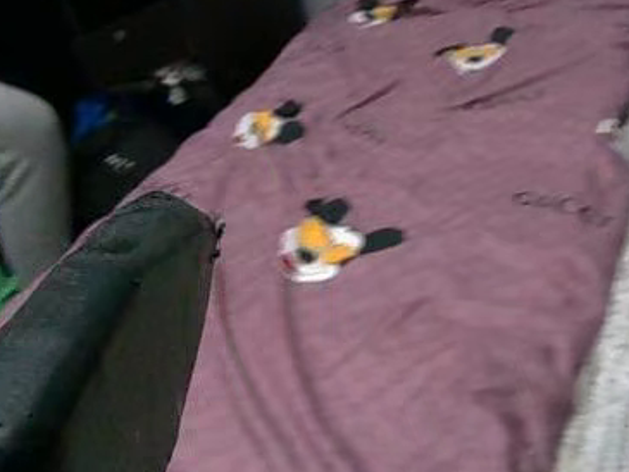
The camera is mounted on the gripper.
What is the distance between the camera and the point at (355, 142) in inches? Spell it out.
=> Thirty-six inches
Work out how far the point at (364, 38) is from the camera's viewpoint. In inches, please. Spell it out.
=> Forty-six inches
How much farther away does the point at (526, 331) sit than the point at (112, 298) in inches? Spell it out.
=> Nineteen inches
